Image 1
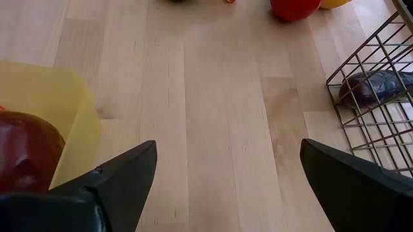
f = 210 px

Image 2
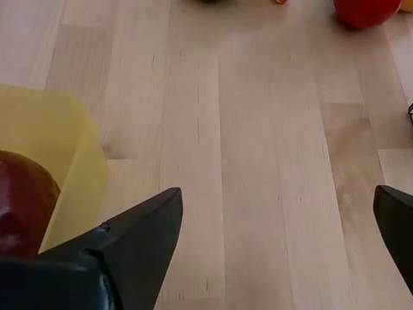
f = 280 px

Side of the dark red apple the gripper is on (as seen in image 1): right
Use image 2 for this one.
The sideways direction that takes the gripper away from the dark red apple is right.
